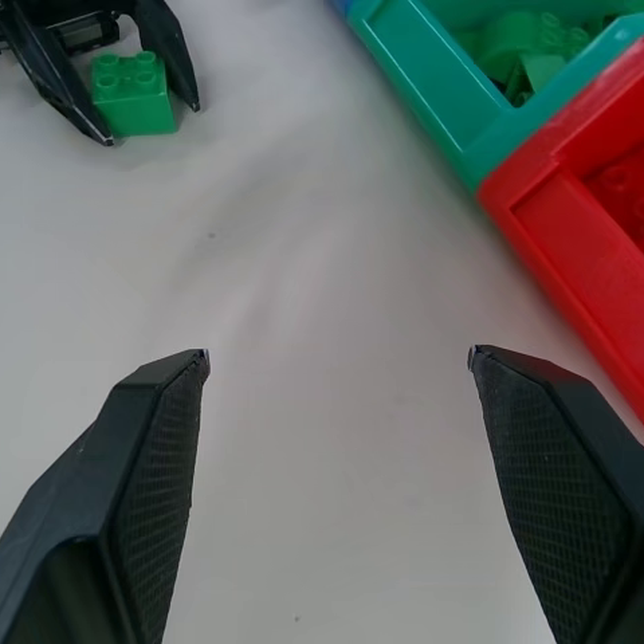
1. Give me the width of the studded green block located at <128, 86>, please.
3.2 centimetres
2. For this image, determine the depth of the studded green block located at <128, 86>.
22.6 centimetres
